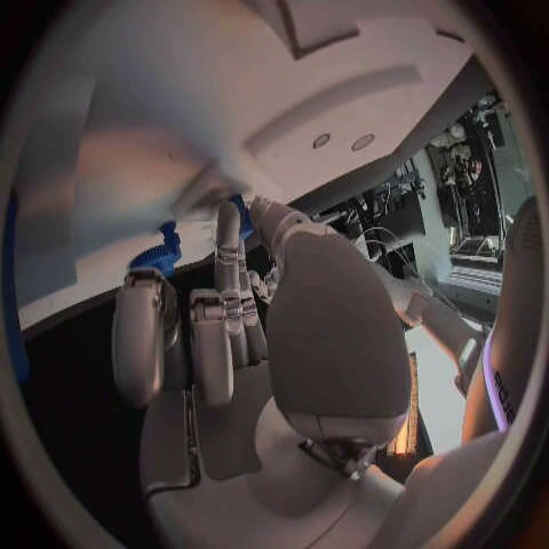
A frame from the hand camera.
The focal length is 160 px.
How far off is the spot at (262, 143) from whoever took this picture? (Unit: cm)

7.2 centimetres

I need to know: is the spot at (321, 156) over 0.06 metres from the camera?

Yep

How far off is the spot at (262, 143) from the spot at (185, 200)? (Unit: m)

0.057 metres

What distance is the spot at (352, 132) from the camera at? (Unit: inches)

3.2 inches

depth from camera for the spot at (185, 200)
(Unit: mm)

88 millimetres

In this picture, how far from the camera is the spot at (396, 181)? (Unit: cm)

89.1 centimetres

